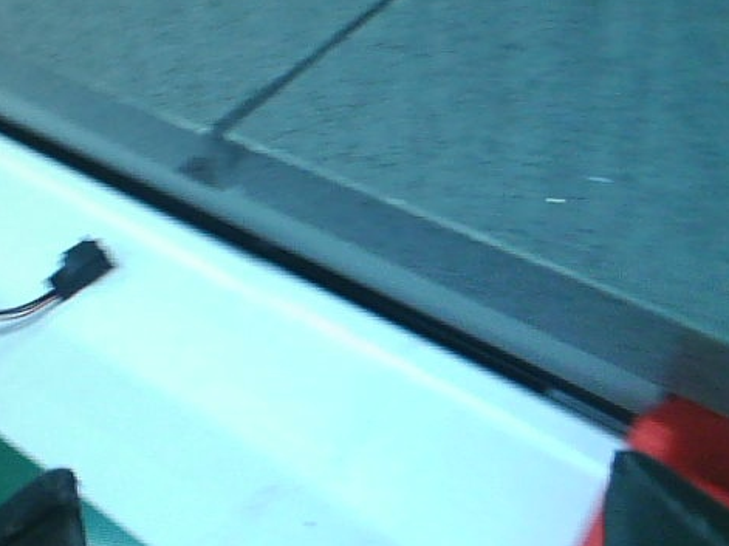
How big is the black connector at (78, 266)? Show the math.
Actual span ≈ 3.5 cm
Opposite edges: (50, 285), (103, 250)
Span in pixels = sqrt((103 - 50)^2 + (285 - 250)^2) = 64 px
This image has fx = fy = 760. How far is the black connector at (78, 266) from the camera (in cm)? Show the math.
Depth = focal length * actual span / span in pixels = 760 * 3.5 / 64 = 41.6 cm
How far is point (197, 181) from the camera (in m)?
0.435
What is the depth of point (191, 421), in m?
0.371
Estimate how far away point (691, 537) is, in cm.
8.9
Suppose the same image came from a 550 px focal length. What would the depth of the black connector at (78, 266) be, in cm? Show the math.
Depth = focal length * actual span / span in pixels = 550 * 3.5 / 64 = 30.1 cm
